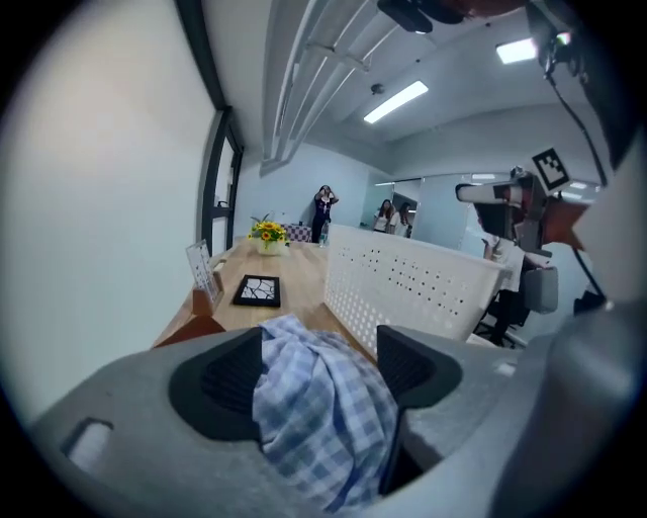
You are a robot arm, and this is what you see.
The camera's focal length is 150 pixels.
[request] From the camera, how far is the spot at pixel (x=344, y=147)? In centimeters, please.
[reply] From the lens, the spot at pixel (x=344, y=147) is about 287.2 centimeters away.
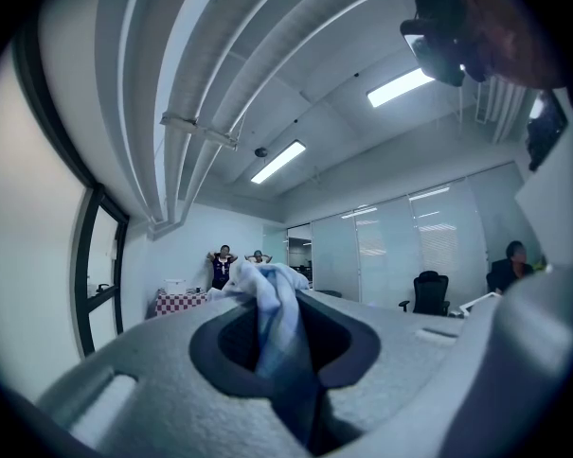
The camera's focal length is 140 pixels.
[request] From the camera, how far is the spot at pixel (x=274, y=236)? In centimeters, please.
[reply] From the lens, the spot at pixel (x=274, y=236) is about 362.3 centimeters away.
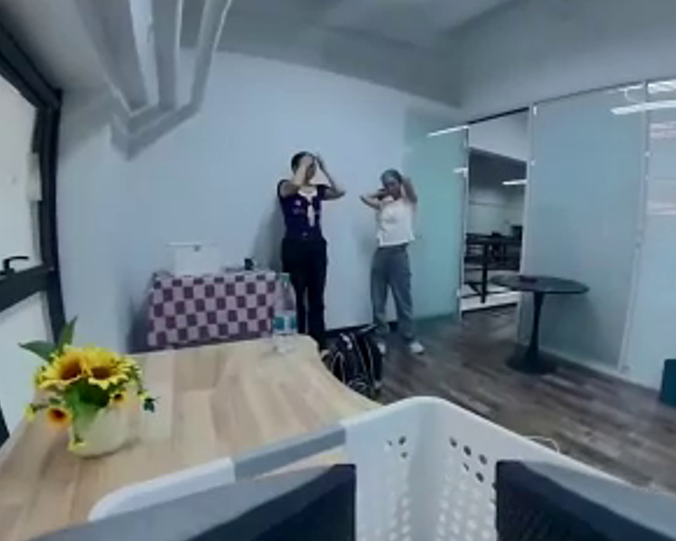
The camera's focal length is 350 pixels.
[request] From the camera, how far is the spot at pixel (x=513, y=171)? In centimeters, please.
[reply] From the lens, the spot at pixel (x=513, y=171) is about 320.7 centimeters away.
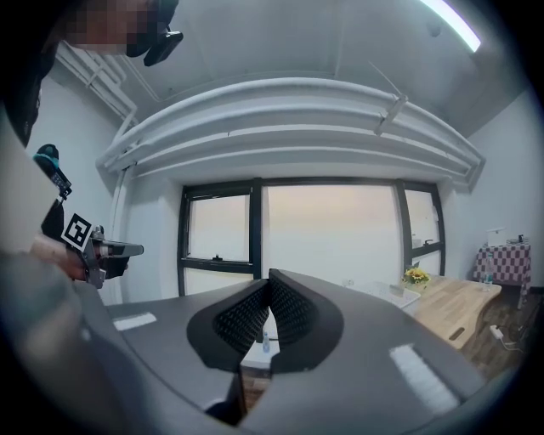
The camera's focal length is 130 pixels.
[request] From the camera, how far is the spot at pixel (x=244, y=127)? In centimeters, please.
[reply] From the lens, the spot at pixel (x=244, y=127) is about 82.3 centimeters away.
